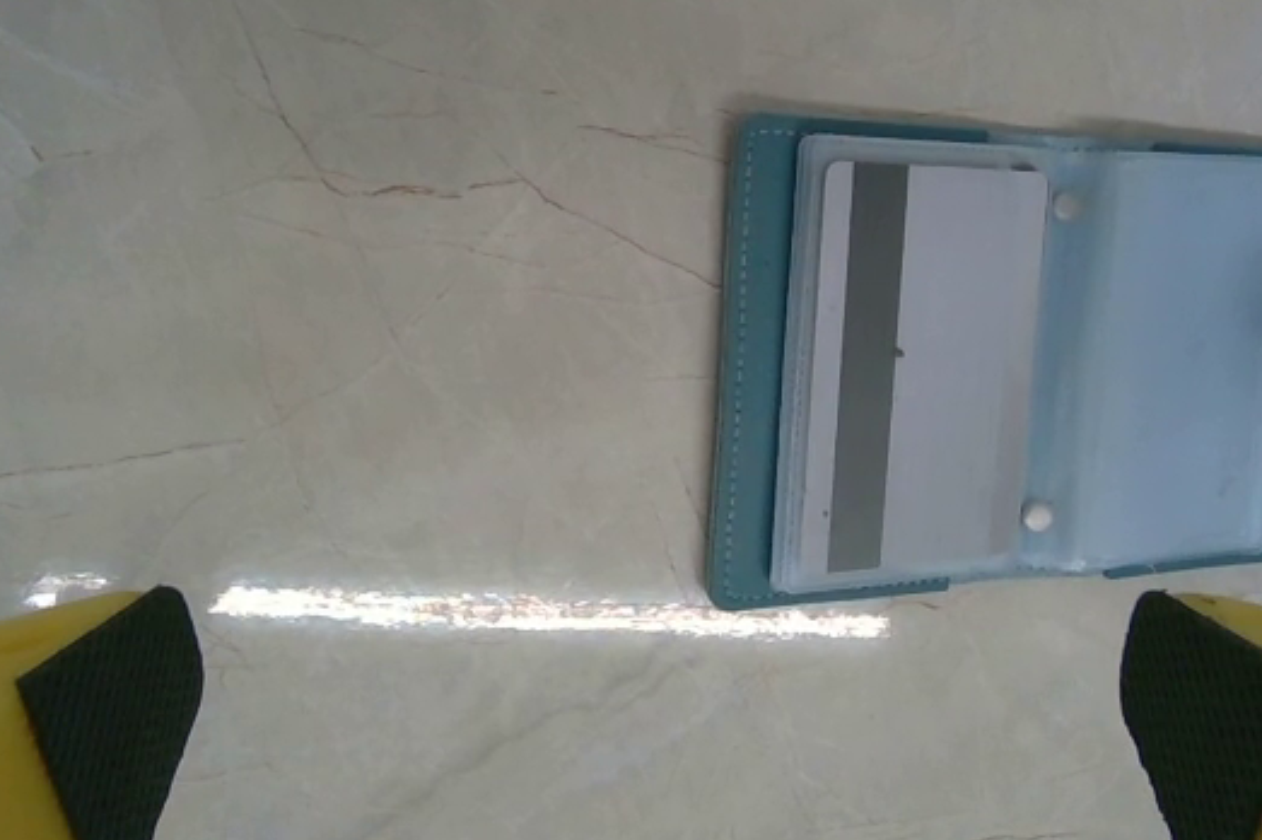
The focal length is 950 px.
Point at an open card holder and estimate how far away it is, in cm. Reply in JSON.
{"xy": [1173, 358], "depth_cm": 21.7}
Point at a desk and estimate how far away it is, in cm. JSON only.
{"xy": [259, 66], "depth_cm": 16.7}
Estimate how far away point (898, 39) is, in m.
0.199
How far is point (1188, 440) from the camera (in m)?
0.222
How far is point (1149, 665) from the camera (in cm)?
8.8
